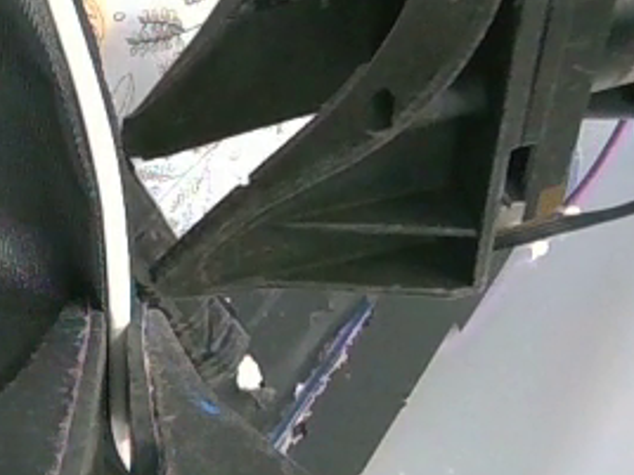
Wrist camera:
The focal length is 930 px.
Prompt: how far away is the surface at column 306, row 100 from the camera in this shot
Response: 0.275 meters

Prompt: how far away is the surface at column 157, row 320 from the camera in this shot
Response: 0.132 meters

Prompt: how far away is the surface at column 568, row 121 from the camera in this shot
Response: 0.216 meters

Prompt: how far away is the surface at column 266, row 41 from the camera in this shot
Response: 0.253 meters

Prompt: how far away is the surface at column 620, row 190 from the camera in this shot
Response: 0.610 meters

